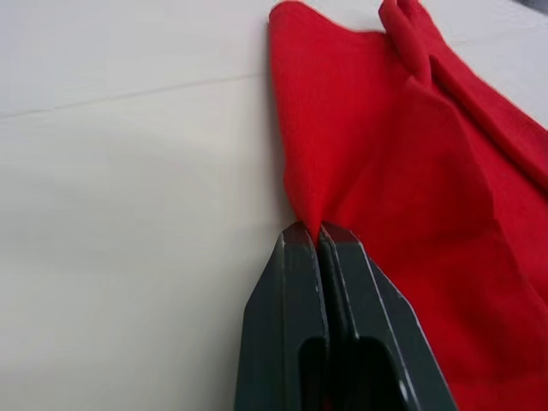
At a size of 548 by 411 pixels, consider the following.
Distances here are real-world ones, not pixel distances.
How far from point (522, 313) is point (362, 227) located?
0.144 ft

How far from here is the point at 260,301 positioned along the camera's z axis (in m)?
0.062

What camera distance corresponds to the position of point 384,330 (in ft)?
0.187

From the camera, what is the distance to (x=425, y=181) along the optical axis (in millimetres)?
106

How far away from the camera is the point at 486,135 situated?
6.21 inches

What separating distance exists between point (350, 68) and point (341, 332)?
135 millimetres

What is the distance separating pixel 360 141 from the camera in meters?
0.119

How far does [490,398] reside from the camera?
0.073 metres

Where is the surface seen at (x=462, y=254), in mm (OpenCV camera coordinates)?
(53, 14, 94)

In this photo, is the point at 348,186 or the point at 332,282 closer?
the point at 332,282

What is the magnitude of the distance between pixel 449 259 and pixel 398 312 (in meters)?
0.044

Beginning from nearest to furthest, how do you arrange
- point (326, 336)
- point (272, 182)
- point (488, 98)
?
point (326, 336) < point (272, 182) < point (488, 98)

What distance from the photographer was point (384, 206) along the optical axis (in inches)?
3.97

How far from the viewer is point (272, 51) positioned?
0.153 m

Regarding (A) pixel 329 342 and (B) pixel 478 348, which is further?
(B) pixel 478 348

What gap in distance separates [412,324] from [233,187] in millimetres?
69

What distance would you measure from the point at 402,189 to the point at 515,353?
0.164 feet

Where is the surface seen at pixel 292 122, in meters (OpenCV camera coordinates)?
(0.006, -0.027, 0.113)

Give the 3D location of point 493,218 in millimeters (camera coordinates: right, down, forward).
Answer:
(67, 4, 102)

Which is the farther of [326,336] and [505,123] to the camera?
[505,123]

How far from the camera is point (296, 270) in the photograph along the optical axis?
0.065 meters

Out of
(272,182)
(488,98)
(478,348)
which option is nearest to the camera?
(478,348)

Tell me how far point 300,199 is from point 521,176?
10.9cm
